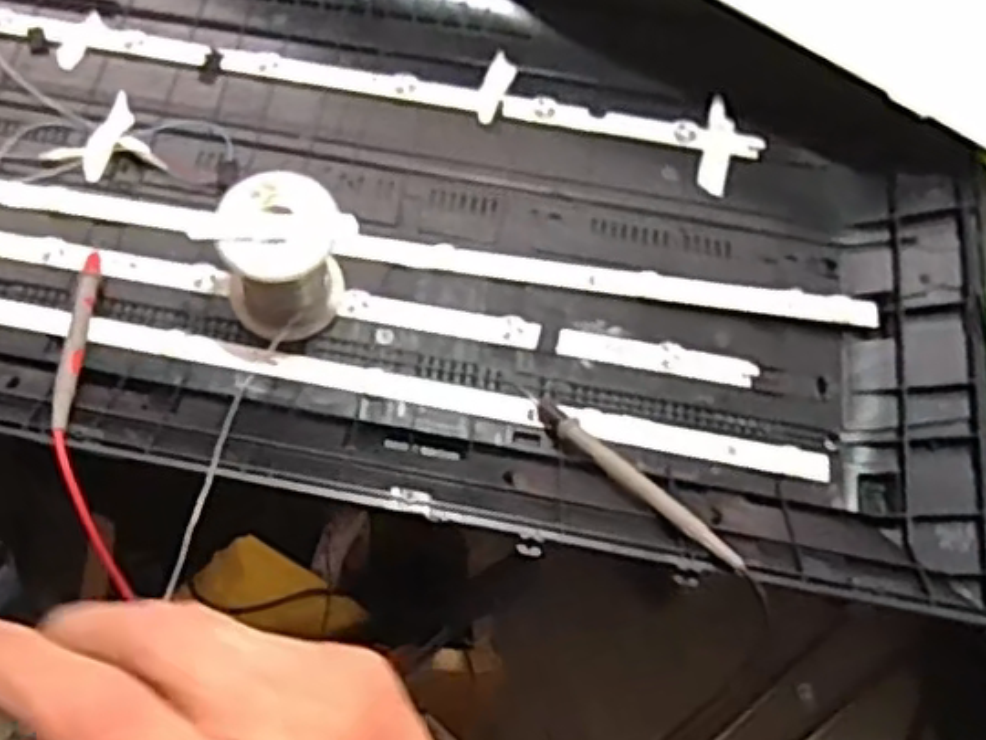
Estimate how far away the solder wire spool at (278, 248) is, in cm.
55.7
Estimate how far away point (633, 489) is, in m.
0.52
